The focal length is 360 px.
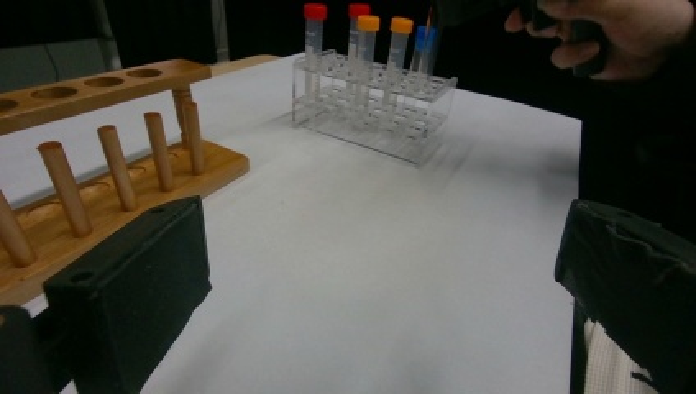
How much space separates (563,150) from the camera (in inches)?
16.61

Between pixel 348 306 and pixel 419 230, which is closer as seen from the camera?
pixel 348 306

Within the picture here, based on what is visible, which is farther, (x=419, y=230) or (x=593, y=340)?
(x=419, y=230)

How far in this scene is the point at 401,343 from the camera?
0.189 metres

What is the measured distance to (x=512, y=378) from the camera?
0.179 meters

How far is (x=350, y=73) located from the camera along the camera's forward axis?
1.204ft

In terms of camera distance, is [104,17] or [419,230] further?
[104,17]

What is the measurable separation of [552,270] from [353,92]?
23.4 cm

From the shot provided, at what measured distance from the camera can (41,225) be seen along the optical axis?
0.217 m

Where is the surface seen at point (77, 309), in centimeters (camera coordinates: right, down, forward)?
(-4.1, 1.7, 5.3)

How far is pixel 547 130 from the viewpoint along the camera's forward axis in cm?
47.2

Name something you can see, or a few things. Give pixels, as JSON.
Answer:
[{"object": "clear plastic rack", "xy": [373, 110]}]

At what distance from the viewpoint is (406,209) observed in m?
0.293

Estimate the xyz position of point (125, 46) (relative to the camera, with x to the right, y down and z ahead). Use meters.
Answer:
(-1.250, -0.850, 1.996)

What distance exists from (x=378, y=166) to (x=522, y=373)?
0.213 metres

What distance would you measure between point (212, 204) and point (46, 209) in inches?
4.01

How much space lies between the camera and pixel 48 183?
280mm
